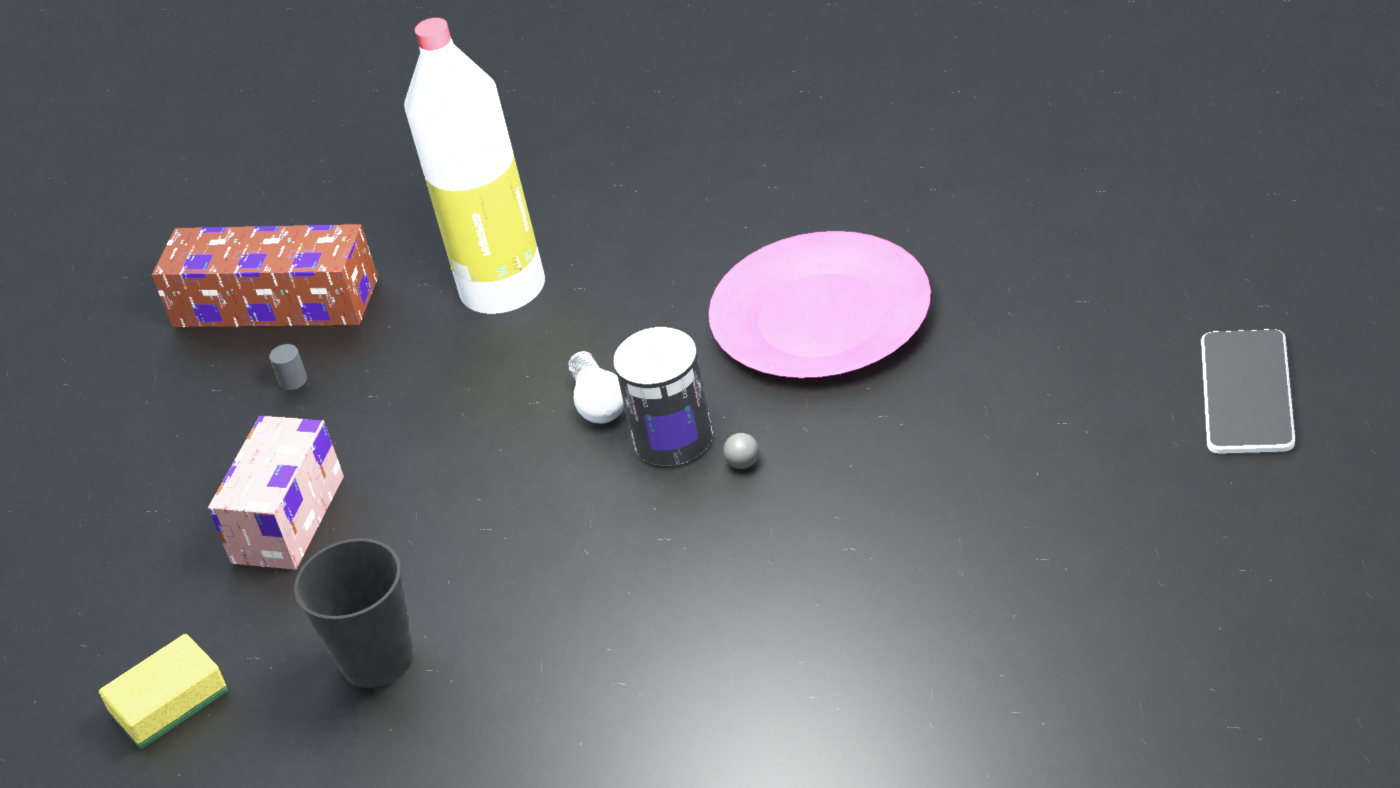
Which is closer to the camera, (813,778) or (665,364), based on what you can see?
(813,778)

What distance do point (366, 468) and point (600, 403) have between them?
0.760 ft

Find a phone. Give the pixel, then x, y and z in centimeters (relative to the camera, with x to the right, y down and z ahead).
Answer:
(1247, 392), at (48.4, -0.1, 209.9)

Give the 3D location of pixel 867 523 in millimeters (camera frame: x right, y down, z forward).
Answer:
(146, 113, 2064)

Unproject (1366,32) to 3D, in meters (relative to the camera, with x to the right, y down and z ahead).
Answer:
(0.695, -0.377, 2.475)

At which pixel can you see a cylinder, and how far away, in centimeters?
[288,367], 230.0 centimeters

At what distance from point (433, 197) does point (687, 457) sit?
0.37m

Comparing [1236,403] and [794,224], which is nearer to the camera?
[1236,403]

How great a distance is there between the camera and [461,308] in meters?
2.37

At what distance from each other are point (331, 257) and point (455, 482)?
12.01 inches

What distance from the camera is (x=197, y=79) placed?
9.054 feet

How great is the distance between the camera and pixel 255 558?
7.007 feet

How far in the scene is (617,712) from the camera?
6.397 feet

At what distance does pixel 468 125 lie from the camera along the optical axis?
2.21 metres

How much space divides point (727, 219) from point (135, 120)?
2.469ft

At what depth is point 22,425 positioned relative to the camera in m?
2.34

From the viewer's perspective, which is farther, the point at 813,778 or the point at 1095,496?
the point at 1095,496

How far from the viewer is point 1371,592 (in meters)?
1.92

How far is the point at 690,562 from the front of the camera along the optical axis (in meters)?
2.06
